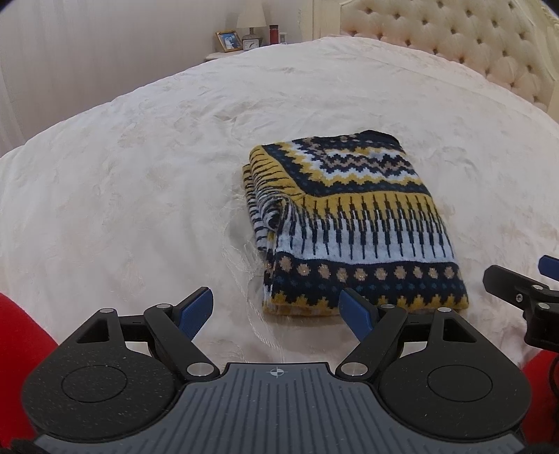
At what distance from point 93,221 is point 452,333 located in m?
0.374

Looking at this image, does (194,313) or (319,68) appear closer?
(194,313)

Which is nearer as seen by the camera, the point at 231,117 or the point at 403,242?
the point at 403,242

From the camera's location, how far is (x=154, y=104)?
517mm

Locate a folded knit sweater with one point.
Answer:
[353, 224]

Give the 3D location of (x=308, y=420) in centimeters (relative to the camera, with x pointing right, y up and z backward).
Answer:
(0.6, -3.9, -4.6)

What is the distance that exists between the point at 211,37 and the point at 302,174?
61.62 inches

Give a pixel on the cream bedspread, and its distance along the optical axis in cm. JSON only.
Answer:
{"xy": [140, 182], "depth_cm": 32.8}

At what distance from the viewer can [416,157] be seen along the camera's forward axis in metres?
0.349

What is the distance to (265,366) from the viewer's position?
6.4 centimetres

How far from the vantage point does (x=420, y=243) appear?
0.701 ft

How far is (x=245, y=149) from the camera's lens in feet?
1.196

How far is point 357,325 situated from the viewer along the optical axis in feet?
0.362

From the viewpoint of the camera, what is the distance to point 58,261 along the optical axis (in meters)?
0.245

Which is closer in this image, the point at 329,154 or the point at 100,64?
the point at 329,154

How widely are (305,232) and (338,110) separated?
0.352 meters

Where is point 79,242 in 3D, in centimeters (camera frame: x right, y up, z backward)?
(-24.9, -1.0, -26.3)

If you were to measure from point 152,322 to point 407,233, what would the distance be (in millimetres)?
214

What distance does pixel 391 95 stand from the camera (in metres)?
0.528
